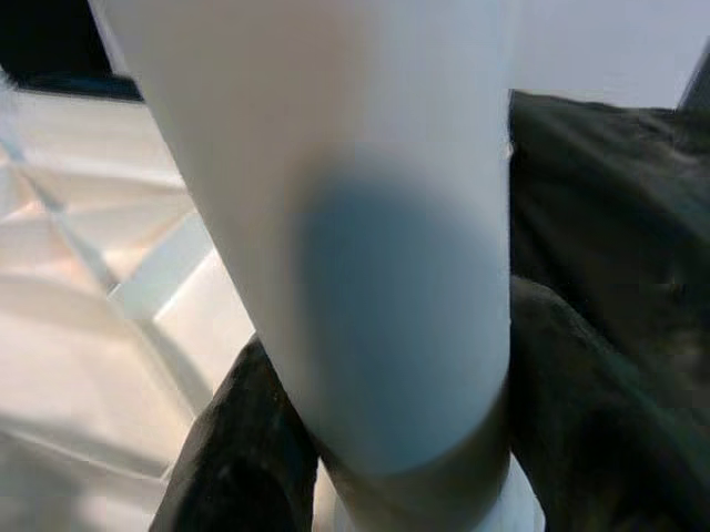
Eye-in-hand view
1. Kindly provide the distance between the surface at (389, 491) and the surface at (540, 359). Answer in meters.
about 0.029 meters
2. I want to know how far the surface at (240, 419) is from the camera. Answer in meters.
about 0.060 meters
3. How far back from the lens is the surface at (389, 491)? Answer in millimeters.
about 65 millimeters
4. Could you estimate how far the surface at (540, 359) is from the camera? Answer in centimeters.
about 6.1 centimeters
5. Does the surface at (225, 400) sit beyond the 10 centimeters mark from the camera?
no
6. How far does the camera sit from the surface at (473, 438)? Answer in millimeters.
about 63 millimeters
